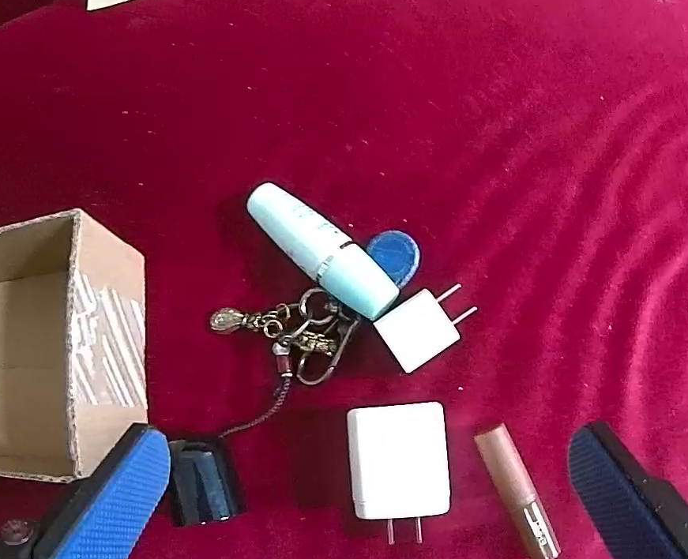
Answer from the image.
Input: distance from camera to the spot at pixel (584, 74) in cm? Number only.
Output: 25.8
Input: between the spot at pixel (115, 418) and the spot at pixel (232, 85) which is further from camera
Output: spot at pixel (232, 85)
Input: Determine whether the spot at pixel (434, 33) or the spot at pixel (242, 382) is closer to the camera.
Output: spot at pixel (242, 382)
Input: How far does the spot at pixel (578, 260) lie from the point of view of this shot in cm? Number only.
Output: 23.2
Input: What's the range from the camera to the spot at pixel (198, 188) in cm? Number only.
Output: 26.0
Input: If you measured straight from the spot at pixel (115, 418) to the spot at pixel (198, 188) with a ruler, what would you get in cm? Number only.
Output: 13.2
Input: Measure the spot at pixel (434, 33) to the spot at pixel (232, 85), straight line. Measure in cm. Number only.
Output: 13.0
